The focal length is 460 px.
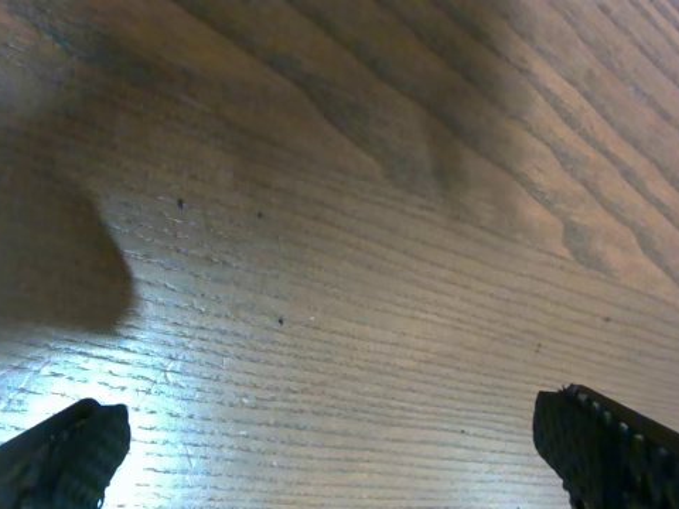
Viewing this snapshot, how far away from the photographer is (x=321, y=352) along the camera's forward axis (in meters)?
0.14

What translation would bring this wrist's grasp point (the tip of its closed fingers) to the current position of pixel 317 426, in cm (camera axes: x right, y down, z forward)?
(-0.4, 2.1, 5.1)

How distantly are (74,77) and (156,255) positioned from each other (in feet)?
0.14

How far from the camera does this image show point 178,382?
0.400 ft

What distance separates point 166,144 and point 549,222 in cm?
13.0

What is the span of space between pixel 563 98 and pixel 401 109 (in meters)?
0.06

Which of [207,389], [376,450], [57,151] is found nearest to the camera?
[57,151]

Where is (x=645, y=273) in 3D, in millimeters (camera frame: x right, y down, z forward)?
(130, 8, 198)

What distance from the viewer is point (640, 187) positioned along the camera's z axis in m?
0.18

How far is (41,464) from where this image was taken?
6.9 cm

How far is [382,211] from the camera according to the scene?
13.4cm

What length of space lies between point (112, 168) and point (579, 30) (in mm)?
144

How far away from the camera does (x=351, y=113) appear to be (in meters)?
0.12

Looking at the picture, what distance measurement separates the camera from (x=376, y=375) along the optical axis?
0.15 meters

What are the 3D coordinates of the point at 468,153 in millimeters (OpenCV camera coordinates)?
(39, -31, 141)

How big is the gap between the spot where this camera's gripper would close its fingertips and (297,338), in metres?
0.04

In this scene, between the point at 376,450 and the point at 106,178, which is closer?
the point at 106,178

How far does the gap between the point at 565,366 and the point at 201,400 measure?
14.7 cm

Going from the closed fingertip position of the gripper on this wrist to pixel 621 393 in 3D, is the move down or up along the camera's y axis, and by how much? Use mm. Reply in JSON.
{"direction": "down", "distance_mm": 31}

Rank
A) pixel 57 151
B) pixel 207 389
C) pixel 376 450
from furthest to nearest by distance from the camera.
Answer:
pixel 376 450 > pixel 207 389 > pixel 57 151

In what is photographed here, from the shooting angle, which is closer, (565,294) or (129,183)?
(129,183)

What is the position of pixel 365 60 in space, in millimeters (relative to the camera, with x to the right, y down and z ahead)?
(7, -50, 119)

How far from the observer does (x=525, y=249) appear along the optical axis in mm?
163

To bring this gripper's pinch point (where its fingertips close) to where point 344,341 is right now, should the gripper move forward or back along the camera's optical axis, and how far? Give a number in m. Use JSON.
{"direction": "forward", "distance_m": 0.046}

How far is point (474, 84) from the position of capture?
0.14 m

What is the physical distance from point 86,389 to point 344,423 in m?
0.08
